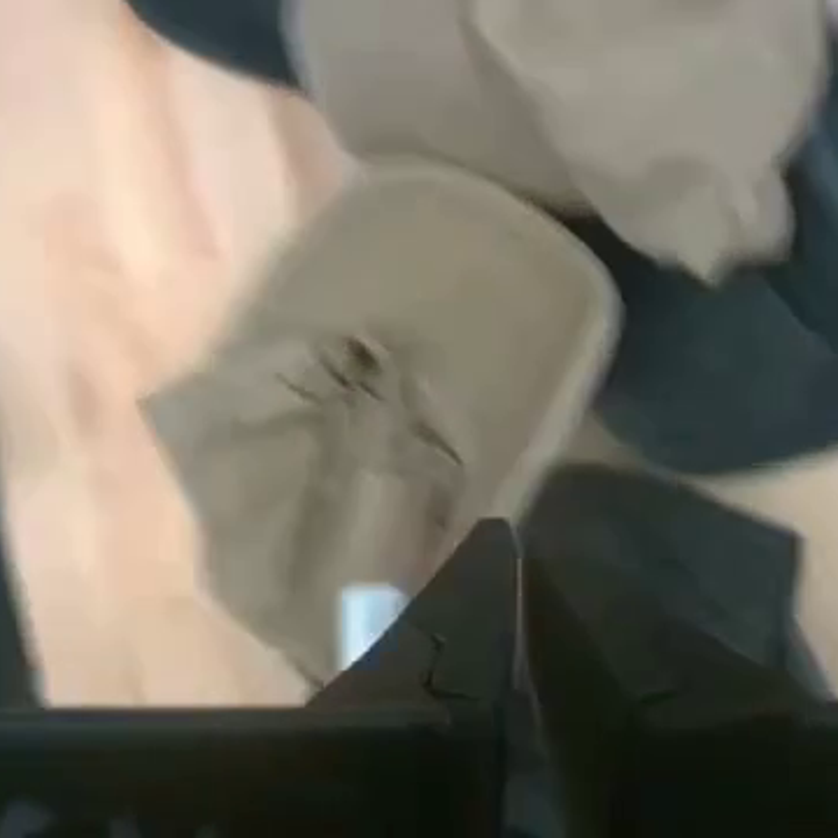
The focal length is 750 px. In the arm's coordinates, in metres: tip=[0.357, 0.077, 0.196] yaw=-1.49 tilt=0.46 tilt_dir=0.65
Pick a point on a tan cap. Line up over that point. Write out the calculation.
Tan cap: pixel (396, 396)
Spot straight below the gripper: (601, 480)
Gap right in the image ≈ -0.083 m
Gap up in the image ≈ 0.034 m
Image right, in the arm's axes = (cos(yaw), sin(yaw)) = (cos(-1.49), sin(-1.49)) = (0.081, -0.997)
Image up, in the arm's axes = (-sin(yaw), cos(yaw)) = (0.997, 0.081)
Move = gap right * image right + gap up * image up = -0.083 * (0.081, -0.997) + 0.034 * (0.997, 0.081) = (0.027, 0.086) m
Target = tip + move = (0.357, 0.077) + (0.027, 0.086) = (0.384, 0.163) m
Distance to move = sqrt(0.027^2 + 0.086^2) = 0.090 m
Already lined up (within 0.02 m)? 0.090 >= 0.02, so no
